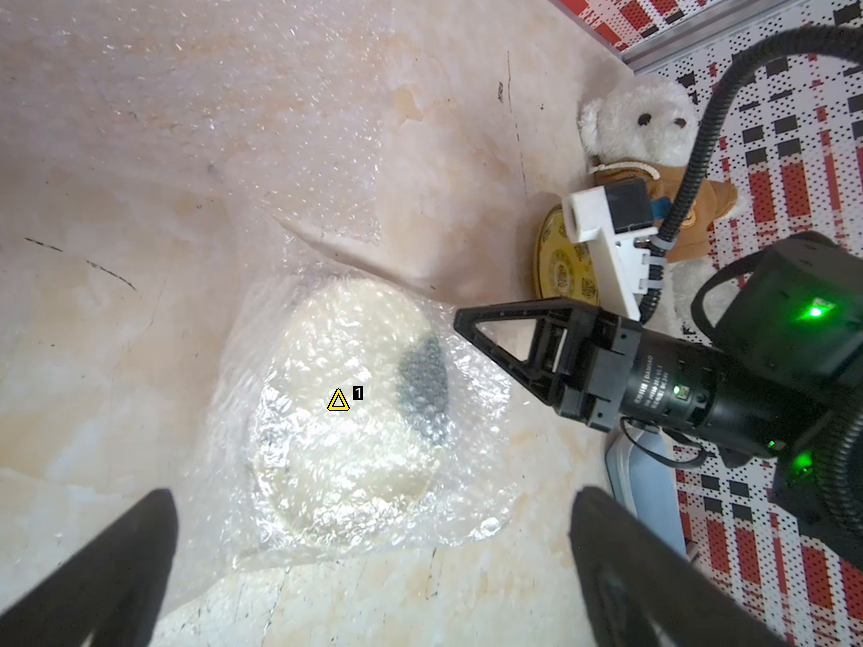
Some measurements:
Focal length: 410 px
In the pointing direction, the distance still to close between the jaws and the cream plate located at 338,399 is 14.1 cm.
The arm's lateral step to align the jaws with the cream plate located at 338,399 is 2.2 cm left.
